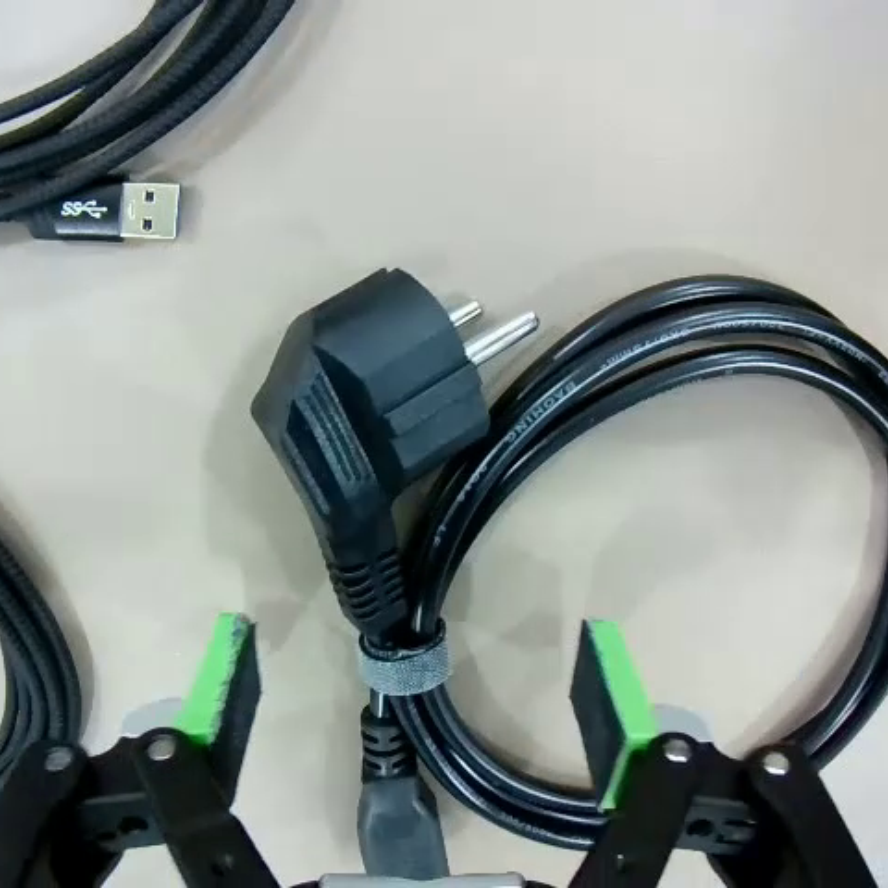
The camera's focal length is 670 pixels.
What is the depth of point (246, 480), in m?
0.148
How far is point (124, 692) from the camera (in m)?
0.163
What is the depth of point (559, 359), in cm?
13.2
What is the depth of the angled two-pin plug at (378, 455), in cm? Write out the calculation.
Real span ≈ 3.7 cm
Edges: (299, 493), (485, 406)
Span in the image = √((485 - 299)² + (493 - 406)²) = 205 px
Distance = focal length × real span / span in the image = 670 × 3.7 / 205 = 12.1 cm
